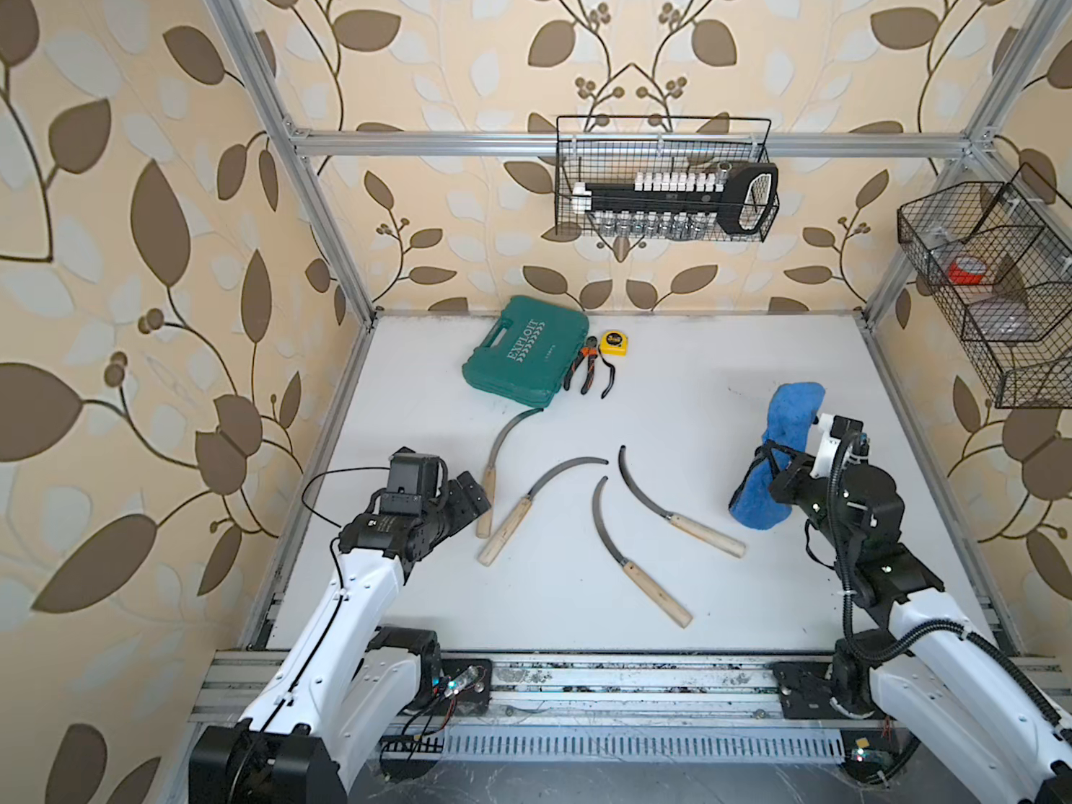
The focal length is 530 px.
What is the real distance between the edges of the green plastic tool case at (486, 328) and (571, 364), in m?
0.216
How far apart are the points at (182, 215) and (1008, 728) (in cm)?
108.5
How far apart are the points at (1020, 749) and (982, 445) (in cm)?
61.7
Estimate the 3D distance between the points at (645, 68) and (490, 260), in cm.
49.6
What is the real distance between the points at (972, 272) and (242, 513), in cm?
121.8
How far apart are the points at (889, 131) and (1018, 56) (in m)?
0.187
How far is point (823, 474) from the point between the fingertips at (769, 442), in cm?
10.8
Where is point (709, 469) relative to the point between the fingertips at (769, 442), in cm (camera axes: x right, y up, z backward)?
-5.8, -7.0, -15.0
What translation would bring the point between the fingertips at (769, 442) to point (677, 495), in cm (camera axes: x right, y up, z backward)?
-12.2, -11.0, -11.8
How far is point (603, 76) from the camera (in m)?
0.864
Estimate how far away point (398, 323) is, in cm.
123.4
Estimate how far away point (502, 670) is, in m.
0.777
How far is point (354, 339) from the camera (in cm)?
124.9
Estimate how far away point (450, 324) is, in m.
1.233
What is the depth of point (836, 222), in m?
1.075
